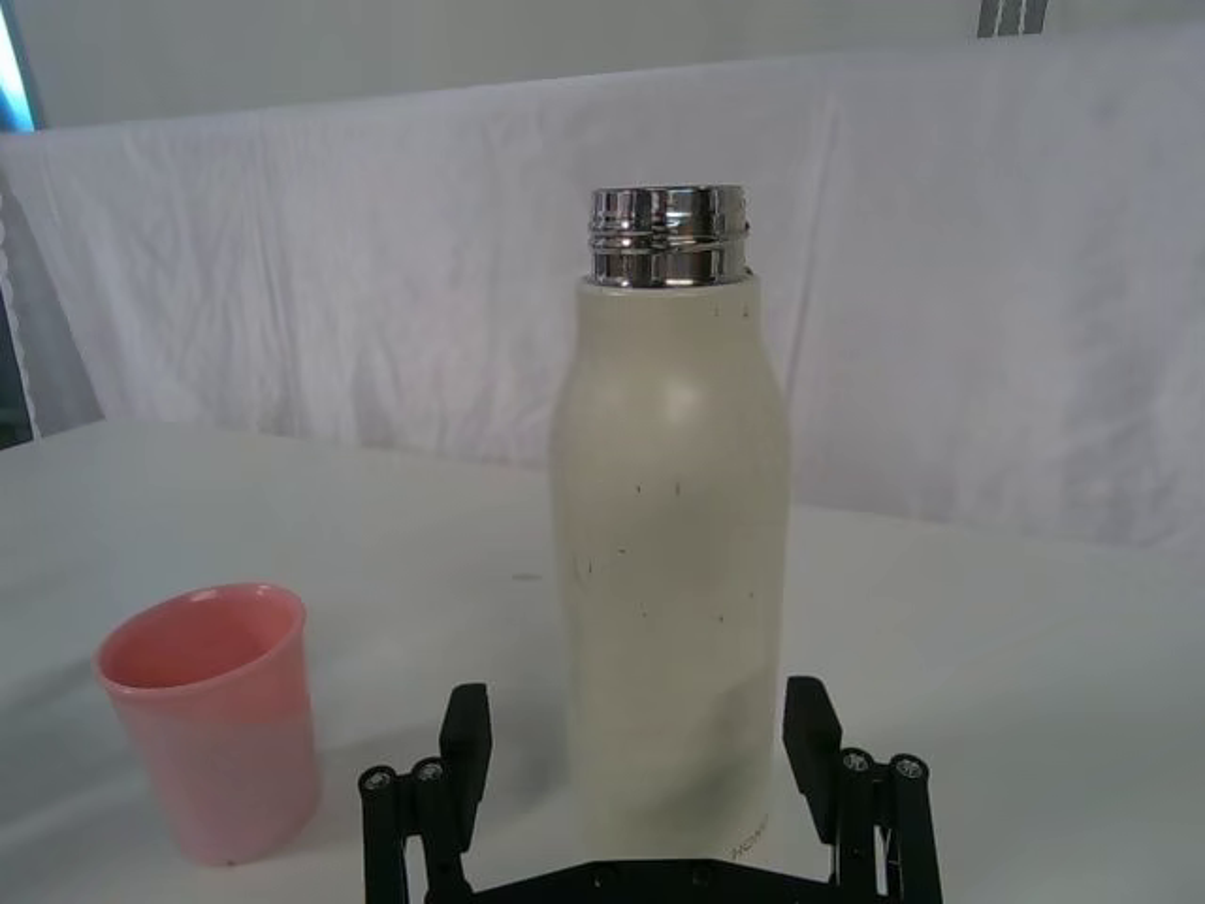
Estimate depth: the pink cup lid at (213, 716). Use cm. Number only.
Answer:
23.9
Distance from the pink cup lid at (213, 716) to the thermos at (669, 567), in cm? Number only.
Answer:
17.0
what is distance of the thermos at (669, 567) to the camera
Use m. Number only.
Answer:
0.169
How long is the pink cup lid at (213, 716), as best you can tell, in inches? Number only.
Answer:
4.0
